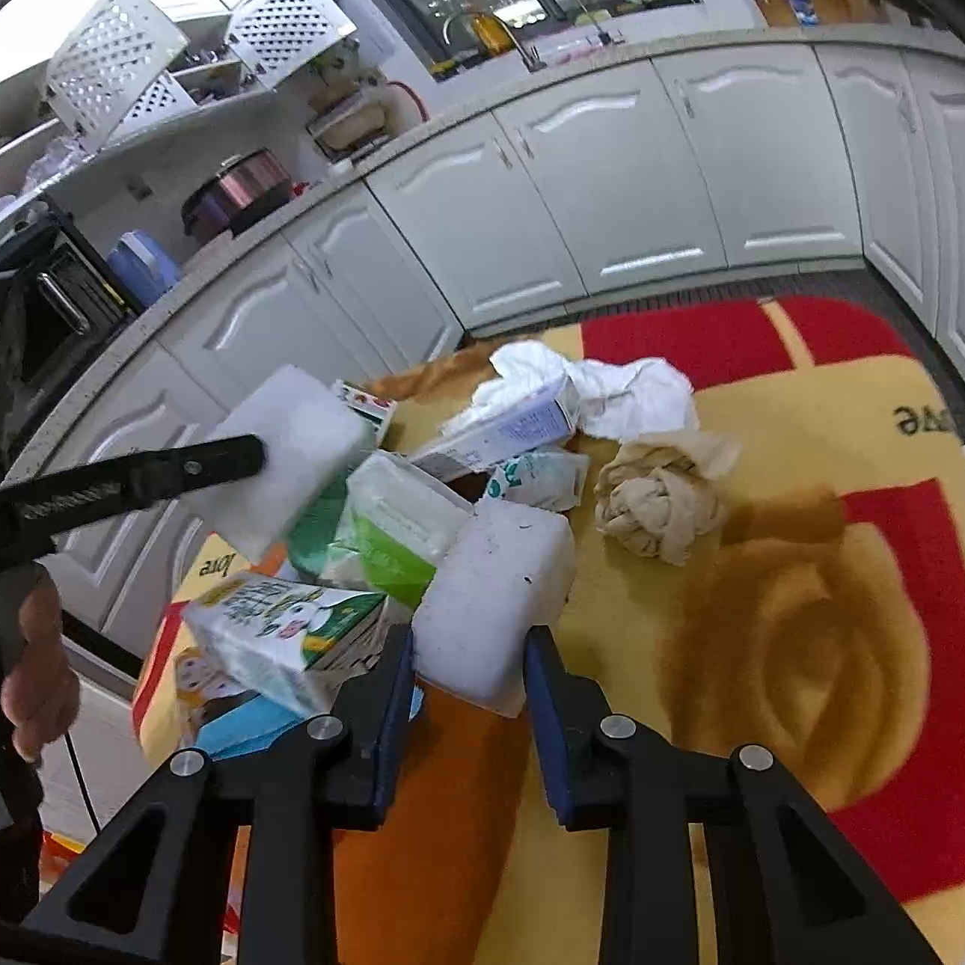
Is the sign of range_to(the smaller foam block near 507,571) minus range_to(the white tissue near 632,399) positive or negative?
negative
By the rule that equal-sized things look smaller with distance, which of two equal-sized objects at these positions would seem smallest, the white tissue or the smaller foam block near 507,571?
the white tissue
